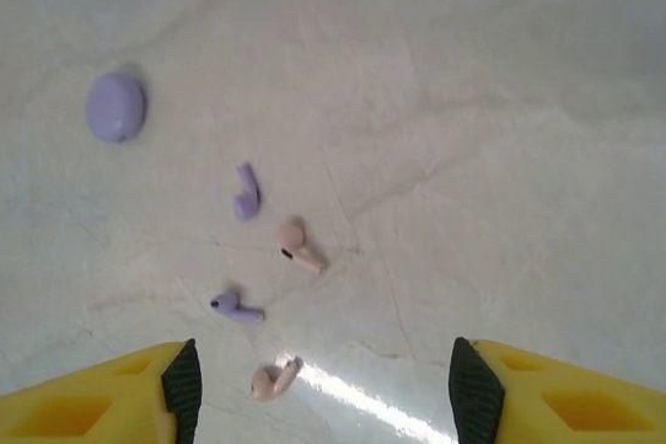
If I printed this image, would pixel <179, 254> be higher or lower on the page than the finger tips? higher
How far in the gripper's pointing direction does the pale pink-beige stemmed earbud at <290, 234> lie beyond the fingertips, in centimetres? 15.7 cm
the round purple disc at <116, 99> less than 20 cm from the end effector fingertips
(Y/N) N
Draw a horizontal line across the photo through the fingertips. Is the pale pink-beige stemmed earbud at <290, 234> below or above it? above
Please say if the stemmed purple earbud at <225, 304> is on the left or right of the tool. left
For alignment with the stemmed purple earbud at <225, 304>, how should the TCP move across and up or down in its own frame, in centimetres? left: 5.5 cm; down: 11.3 cm
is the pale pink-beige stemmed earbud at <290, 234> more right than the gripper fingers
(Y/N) N
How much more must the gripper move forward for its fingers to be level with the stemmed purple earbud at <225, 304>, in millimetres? 151 mm
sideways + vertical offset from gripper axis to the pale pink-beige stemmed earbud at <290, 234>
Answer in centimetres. left: 1.6 cm; down: 6.9 cm
